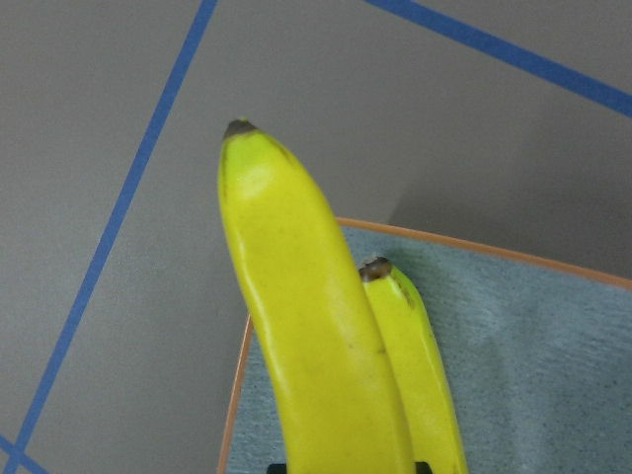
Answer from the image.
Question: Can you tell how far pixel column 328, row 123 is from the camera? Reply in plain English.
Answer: The depth is 0.271 meters.

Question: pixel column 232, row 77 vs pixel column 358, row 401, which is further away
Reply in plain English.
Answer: The farther one is pixel column 232, row 77.

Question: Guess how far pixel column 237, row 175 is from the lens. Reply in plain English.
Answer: It's roughly 0.141 meters from the lens.

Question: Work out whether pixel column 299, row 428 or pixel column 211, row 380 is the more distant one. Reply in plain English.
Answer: Pixel column 211, row 380, I'd say.

